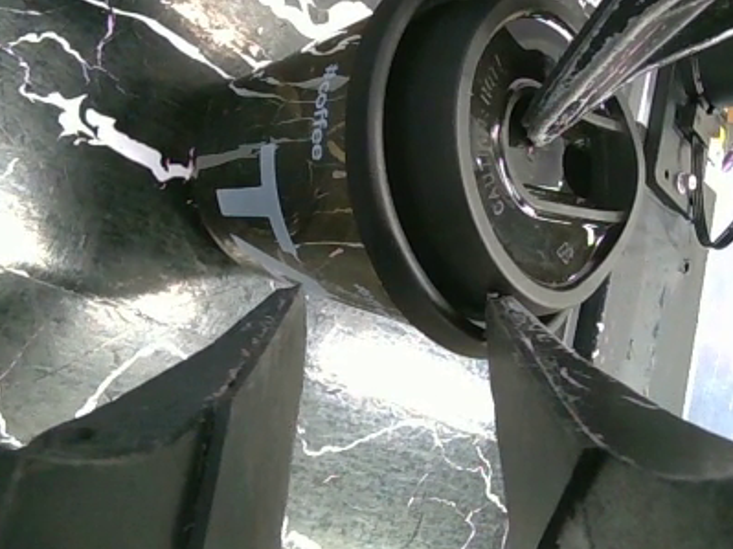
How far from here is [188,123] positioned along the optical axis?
21.4cm

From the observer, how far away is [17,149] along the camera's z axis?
183 millimetres

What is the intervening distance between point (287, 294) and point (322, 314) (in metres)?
0.115

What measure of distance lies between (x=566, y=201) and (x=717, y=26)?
5.0 centimetres

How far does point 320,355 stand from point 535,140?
12.7cm

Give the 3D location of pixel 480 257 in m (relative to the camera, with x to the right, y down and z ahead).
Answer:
(0.022, -0.003, 0.138)

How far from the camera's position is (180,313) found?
217 mm

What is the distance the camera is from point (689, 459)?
66 mm

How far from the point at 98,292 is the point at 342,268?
3.03 inches

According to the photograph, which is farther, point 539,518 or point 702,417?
point 702,417

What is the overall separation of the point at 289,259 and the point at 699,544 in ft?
0.455

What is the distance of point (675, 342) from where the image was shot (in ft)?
1.452

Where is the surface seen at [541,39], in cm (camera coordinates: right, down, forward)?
(3.9, -5.3, 15.6)

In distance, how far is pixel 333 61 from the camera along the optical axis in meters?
0.162

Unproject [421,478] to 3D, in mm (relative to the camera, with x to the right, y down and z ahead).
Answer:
(22, 81, 294)

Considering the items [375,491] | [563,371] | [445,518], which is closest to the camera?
[563,371]

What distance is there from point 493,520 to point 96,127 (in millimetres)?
239

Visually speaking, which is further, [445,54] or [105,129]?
[105,129]

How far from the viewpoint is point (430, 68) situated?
0.137 metres

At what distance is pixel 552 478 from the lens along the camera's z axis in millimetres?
93

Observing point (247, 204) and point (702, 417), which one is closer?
point (247, 204)

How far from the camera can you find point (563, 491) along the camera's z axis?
0.285ft

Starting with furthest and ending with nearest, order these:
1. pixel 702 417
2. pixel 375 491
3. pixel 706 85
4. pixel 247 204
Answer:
1. pixel 702 417
2. pixel 706 85
3. pixel 375 491
4. pixel 247 204
